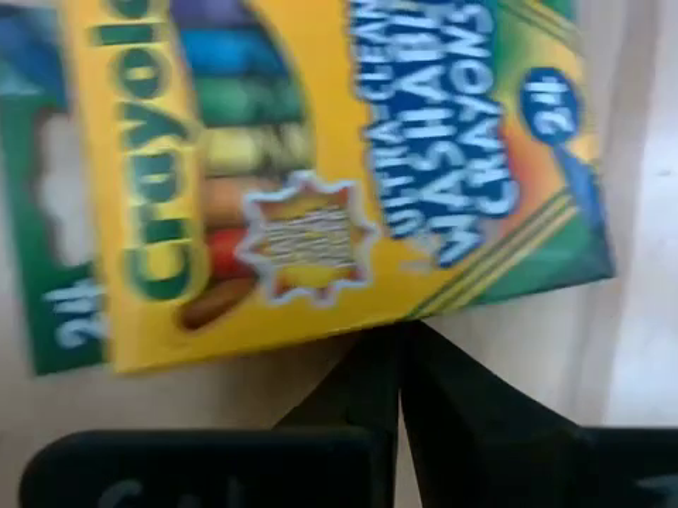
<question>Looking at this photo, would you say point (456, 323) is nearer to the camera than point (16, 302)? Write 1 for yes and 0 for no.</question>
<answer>0</answer>
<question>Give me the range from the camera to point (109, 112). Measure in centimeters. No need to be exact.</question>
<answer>It's roughly 7 cm from the lens.</answer>
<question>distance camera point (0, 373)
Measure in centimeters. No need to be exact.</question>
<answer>About 9 cm from the camera.</answer>
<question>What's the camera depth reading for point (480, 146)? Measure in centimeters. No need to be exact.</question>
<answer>About 9 cm.</answer>
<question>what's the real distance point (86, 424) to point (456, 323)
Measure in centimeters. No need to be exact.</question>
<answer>About 9 cm.</answer>
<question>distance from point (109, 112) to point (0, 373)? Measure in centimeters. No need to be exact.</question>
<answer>About 6 cm apart.</answer>
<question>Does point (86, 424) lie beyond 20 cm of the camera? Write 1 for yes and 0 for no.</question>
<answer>0</answer>
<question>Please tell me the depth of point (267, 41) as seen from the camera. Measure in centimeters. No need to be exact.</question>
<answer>The depth is 8 cm.</answer>
